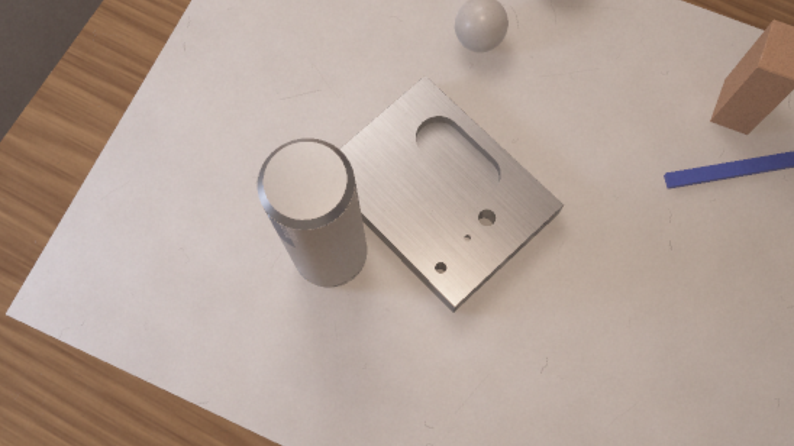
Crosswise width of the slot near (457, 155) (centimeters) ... 3.4
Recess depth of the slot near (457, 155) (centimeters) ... 0.9
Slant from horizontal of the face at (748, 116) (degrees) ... 90
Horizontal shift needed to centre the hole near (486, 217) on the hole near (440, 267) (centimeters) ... 4.9
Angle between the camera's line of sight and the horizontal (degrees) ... 71
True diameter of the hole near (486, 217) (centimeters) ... 1.2
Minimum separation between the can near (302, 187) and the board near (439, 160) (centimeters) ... 0.6
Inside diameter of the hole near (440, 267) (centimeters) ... 0.8
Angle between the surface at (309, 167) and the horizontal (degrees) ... 0
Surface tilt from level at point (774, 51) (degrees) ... 0
